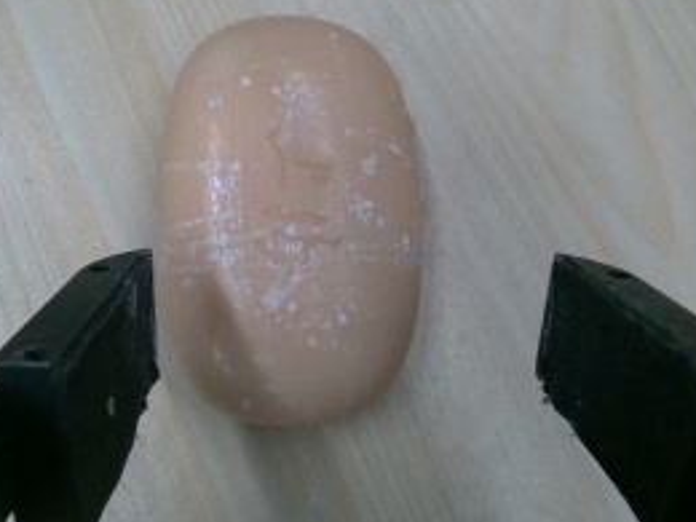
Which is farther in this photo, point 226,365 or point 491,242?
point 491,242

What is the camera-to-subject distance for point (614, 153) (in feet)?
0.537

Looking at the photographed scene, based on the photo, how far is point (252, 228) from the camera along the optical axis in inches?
4.60

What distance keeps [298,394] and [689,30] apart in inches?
5.96

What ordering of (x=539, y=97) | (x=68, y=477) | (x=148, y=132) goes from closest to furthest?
(x=68, y=477)
(x=148, y=132)
(x=539, y=97)

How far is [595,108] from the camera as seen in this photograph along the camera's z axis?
0.540ft

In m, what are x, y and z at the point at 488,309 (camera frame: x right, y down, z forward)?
(0.035, 0.012, 0.153)

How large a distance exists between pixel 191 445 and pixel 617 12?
0.537ft

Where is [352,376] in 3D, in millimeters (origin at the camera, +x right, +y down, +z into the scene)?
(0, 23, 121)

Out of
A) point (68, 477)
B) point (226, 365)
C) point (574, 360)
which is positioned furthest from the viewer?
point (226, 365)

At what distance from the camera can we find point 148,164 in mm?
141

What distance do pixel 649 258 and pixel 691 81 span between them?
0.053 metres

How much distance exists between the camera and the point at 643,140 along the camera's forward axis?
0.166 meters

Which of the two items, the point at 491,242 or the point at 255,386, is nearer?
the point at 255,386

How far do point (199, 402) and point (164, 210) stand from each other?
0.157 ft

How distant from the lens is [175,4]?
0.146 meters

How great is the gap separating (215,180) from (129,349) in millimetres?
47

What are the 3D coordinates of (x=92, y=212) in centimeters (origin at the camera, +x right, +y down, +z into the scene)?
(-6.3, -1.2, 13.7)

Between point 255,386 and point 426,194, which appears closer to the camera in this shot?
point 255,386

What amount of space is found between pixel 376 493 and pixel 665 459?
0.082m

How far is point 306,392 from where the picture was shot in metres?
0.119

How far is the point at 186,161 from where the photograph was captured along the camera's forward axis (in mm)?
119

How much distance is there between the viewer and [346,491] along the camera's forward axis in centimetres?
14.2
